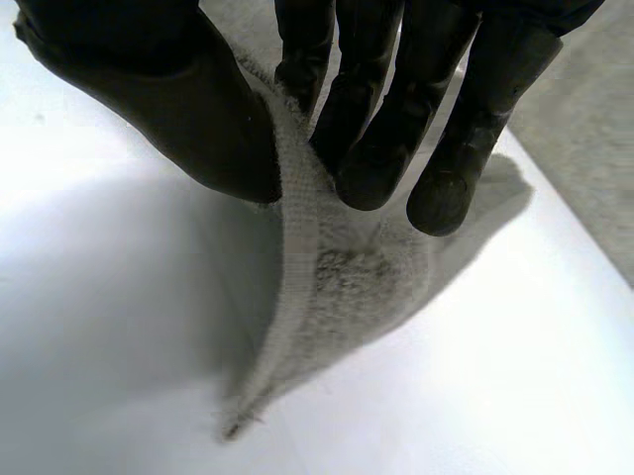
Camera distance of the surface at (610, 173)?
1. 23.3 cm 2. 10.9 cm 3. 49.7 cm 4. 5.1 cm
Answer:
3
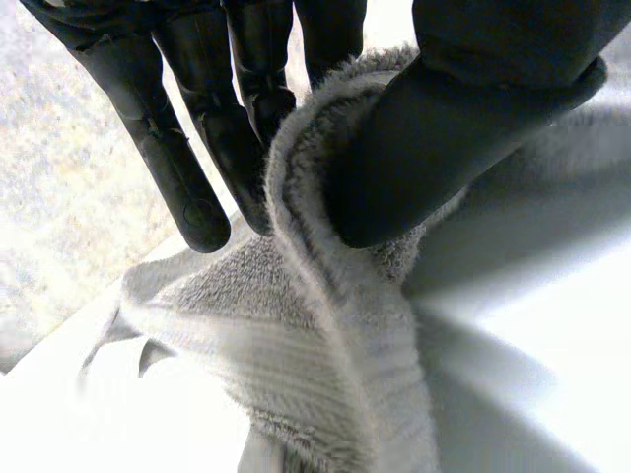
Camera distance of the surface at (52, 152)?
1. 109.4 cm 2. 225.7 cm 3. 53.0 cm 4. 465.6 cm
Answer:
3
